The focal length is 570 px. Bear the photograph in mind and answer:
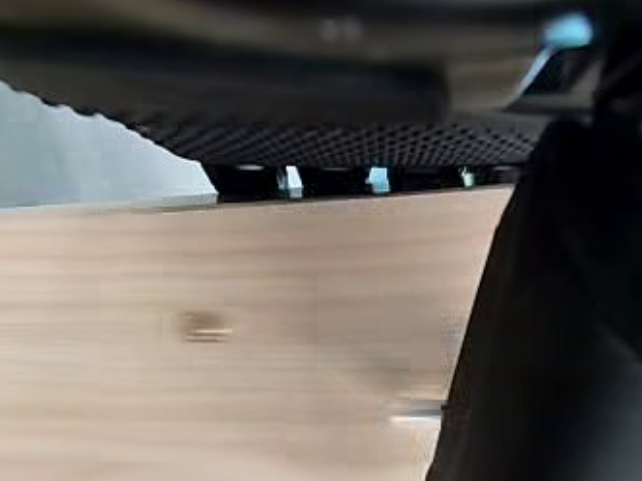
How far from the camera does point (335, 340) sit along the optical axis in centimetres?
20.9

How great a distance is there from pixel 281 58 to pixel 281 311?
17.0 cm

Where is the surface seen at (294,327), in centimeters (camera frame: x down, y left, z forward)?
(3.2, 1.0, 21.4)

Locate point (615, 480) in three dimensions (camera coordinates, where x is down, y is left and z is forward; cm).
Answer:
(2.3, -2.9, 5.1)

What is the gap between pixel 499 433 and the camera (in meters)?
0.059

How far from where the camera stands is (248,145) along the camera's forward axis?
0.137 metres

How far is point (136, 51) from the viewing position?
0.052 m

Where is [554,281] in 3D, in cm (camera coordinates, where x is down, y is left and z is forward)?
(0.4, -2.1, 5.0)

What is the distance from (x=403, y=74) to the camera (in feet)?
0.169

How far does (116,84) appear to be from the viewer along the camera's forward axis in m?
0.057

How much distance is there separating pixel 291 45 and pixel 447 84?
0.54 inches

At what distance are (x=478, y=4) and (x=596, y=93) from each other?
0.018 meters

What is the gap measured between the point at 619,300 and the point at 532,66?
0.069ft

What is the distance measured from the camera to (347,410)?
0.694 feet

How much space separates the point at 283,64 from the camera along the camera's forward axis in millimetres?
51

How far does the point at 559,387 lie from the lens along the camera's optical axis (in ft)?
0.173

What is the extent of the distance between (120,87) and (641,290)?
1.90 inches
